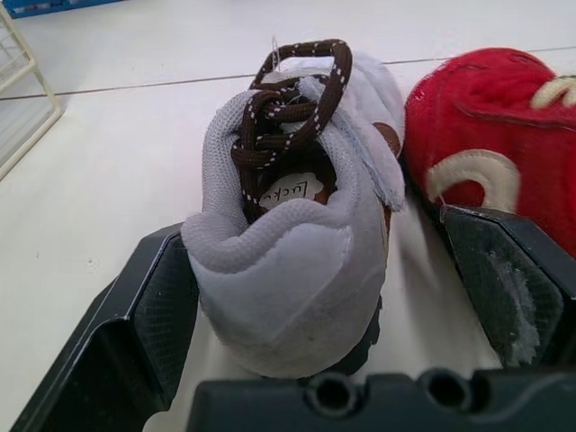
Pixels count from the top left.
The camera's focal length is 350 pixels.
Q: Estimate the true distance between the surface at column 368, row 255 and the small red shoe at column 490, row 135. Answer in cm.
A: 6.2 cm
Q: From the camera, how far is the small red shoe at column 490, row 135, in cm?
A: 10.4 cm
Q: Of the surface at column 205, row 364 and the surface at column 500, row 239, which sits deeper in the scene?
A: the surface at column 205, row 364
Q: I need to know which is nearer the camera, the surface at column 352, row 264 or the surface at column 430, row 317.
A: the surface at column 352, row 264
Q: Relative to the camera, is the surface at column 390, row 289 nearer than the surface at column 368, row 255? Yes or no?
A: no
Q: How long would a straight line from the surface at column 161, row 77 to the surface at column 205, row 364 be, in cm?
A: 20.7 cm
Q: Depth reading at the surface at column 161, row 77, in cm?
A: 24.3 cm
